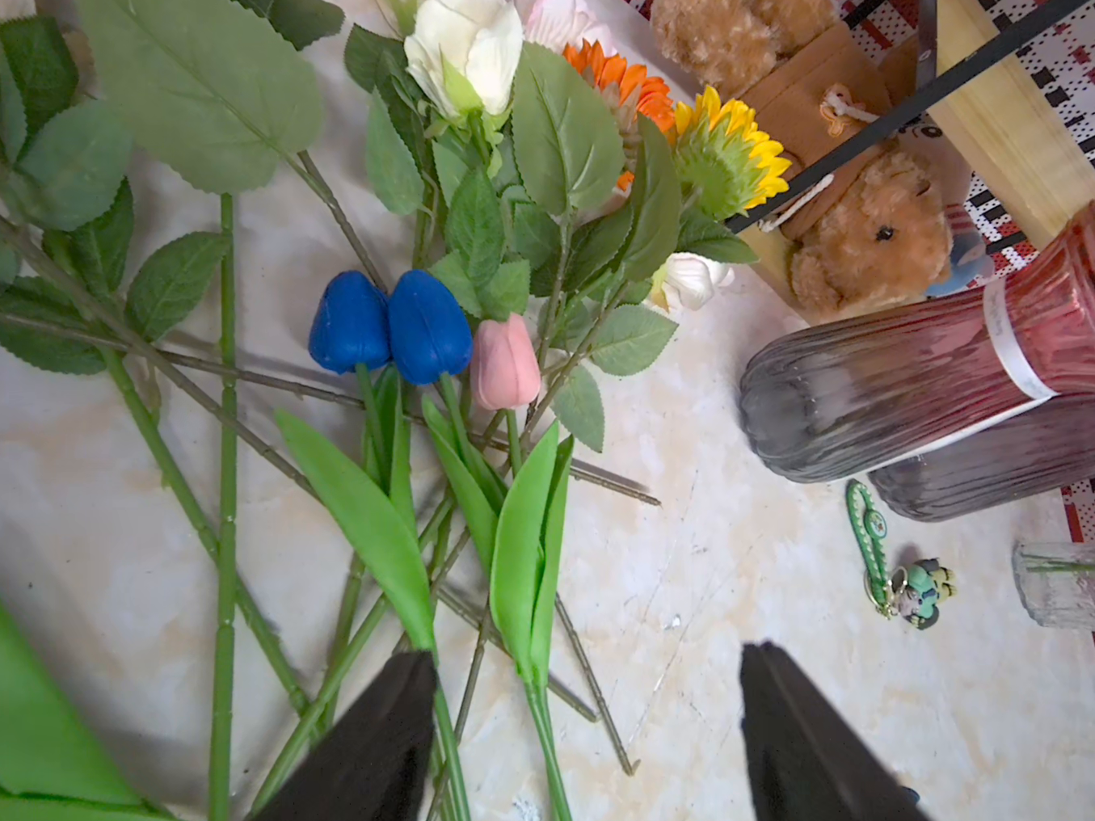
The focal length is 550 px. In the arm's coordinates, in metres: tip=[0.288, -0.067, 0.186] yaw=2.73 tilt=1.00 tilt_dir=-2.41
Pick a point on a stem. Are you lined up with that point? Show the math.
Stem: pixel (219, 793)
Going straight down, the gripper lands at: (366, 643)
Error right in the image ≈ -0.042 m
Error up in the image ≈ -0.042 m
Image right, in the arm's axes = (cos(yaw), sin(yaw)) = (cos(2.73), sin(2.73)) = (-0.916, 0.400)
Image up, in the arm's axes = (-sin(yaw), cos(yaw)) = (-0.400, -0.916)
Move = error right * image right + error up * image up = -0.042 * (-0.916, 0.400) + (-0.042) * (-0.400, -0.916) = (0.055, 0.022) m
New position = tip + move = (0.288, -0.067) + (0.055, 0.022) = (0.343, -0.045) m
Distance to move = sqrt(0.055^2 + 0.022^2) = 0.059 m
Lined up (within 0.02 m)? 0.059 >= 0.02, so no
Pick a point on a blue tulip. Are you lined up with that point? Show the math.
Blue tulip: pixel (429, 328)
Going straight down, the gripper lands at: (366, 643)
Error right in the image ≈ -0.001 m
Error up in the image ≈ 0.115 m
Image right, in the arm's axes = (cos(yaw), sin(yaw)) = (cos(2.73), sin(2.73)) = (-0.916, 0.400)
Image up, in the arm's axes = (-sin(yaw), cos(yaw)) = (-0.400, -0.916)
Move = error right * image right + error up * image up = -0.001 * (-0.916, 0.400) + 0.115 * (-0.400, -0.916) = (-0.045, -0.106) m
New position = tip + move = (0.288, -0.067) + (-0.045, -0.106) = (0.243, -0.173) m
Distance to move = sqrt((-0.045)^2 + (-0.106)^2) = 0.115 m
Lined up (within 0.02 m)? 0.115 >= 0.02, so no
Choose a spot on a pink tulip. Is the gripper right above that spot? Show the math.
Pink tulip: pixel (505, 368)
Going straight down, the gripper lands at: (366, 643)
Error right in the image ≈ 0.037 m
Error up in the image ≈ 0.109 m
Image right, in the arm's axes = (cos(yaw), sin(yaw)) = (cos(2.73), sin(2.73)) = (-0.916, 0.400)
Image up, in the arm's axes = (-sin(yaw), cos(yaw)) = (-0.400, -0.916)
Move = error right * image right + error up * image up = 0.037 * (-0.916, 0.400) + 0.109 * (-0.400, -0.916) = (-0.077, -0.085) m
New position = tip + move = (0.288, -0.067) + (-0.077, -0.085) = (0.211, -0.152) m
Distance to move = sqrt((-0.077)^2 + (-0.085)^2) = 0.115 m
Lined up (within 0.02 m)? 0.115 >= 0.02, so no
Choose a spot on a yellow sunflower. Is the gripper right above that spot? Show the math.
Yellow sunflower: pixel (731, 163)
Going straight down, the gripper lands at: (366, 643)
Error right in the image ≈ 0.166 m
Error up in the image ≈ 0.257 m
Image right, in the arm's axes = (cos(yaw), sin(yaw)) = (cos(2.73), sin(2.73)) = (-0.916, 0.400)
Image up, in the arm's axes = (-sin(yaw), cos(yaw)) = (-0.400, -0.916)
Move = error right * image right + error up * image up = 0.166 * (-0.916, 0.400) + 0.257 * (-0.400, -0.916) = (-0.255, -0.169) m
New position = tip + move = (0.288, -0.067) + (-0.255, -0.169) = (0.033, -0.236) m
Distance to move = sqrt((-0.255)^2 + (-0.169)^2) = 0.306 m
Lined up (within 0.02 m)? 0.306 >= 0.02, so no
